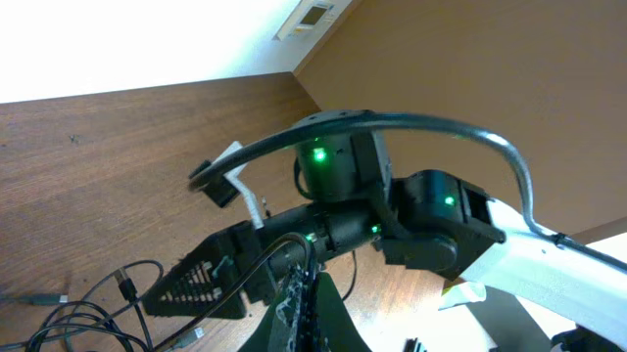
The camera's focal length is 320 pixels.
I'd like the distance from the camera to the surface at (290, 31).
Approximately 768 millimeters
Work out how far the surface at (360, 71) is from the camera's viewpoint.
Approximately 911 millimeters
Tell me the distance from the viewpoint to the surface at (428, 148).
Approximately 883 millimeters
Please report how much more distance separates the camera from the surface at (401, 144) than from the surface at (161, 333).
Approximately 520 millimeters
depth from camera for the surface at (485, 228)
Approximately 236 millimeters
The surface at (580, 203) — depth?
Approximately 751 millimeters
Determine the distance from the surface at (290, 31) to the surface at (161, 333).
Approximately 677 millimeters
